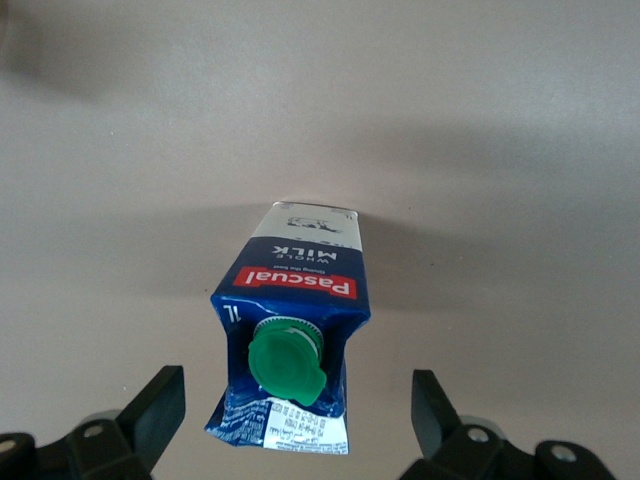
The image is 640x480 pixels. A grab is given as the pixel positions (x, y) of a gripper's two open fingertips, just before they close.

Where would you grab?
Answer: [[210, 344], [369, 360]]

